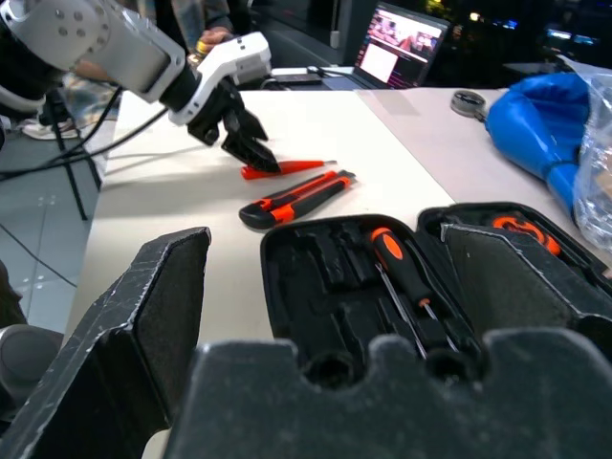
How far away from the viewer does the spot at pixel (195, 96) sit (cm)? I'd say 37.3 centimetres.
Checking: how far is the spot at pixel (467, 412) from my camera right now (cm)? It's about 4.3 centimetres away.
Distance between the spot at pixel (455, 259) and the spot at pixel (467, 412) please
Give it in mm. Estimated: 59 millimetres.
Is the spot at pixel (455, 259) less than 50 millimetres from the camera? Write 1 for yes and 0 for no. 0
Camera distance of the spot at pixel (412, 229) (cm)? About 38.7 centimetres.
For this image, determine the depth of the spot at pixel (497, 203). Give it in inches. Maybe 15.4 inches.
